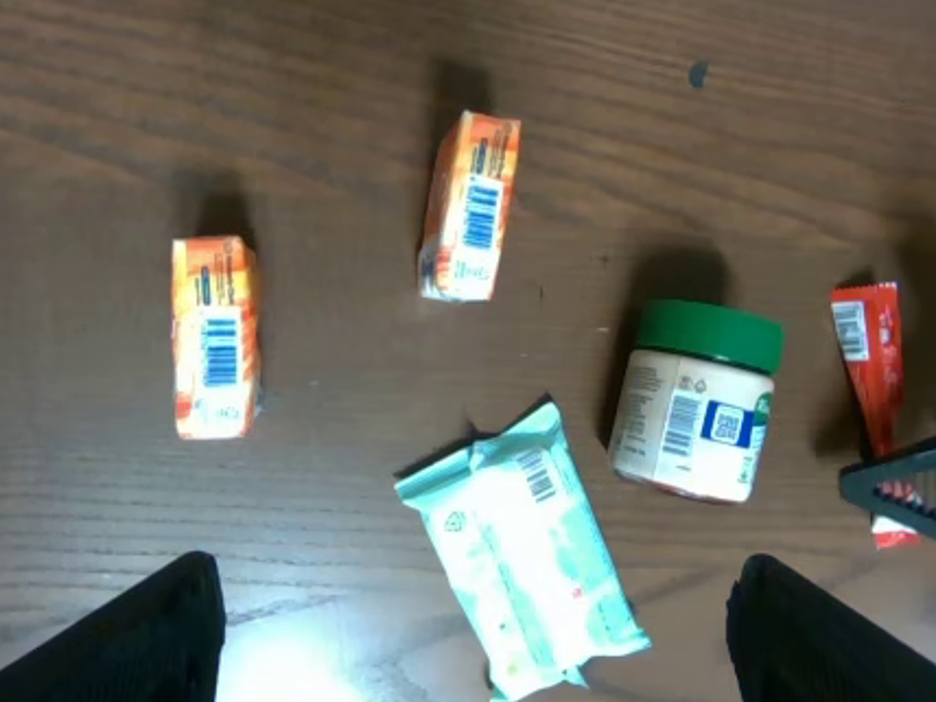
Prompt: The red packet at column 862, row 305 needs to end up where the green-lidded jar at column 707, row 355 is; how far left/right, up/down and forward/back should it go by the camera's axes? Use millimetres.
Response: 115 mm left; 26 mm down; 84 mm back

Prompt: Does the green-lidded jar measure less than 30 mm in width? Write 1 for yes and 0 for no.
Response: 0

